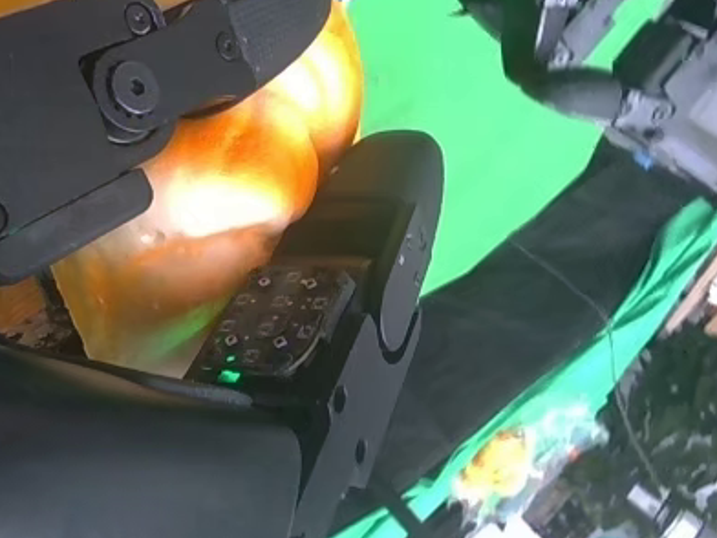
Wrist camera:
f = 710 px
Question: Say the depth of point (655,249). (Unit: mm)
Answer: The camera is 1158 millimetres from point (655,249).

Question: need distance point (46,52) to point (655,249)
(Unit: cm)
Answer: I get 118.2 centimetres.

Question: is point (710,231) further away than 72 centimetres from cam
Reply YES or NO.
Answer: YES

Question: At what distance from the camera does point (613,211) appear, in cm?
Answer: Approximately 119.8 centimetres.

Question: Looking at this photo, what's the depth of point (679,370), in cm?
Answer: About 411.2 centimetres.

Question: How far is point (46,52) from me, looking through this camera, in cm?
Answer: About 9.3 centimetres.

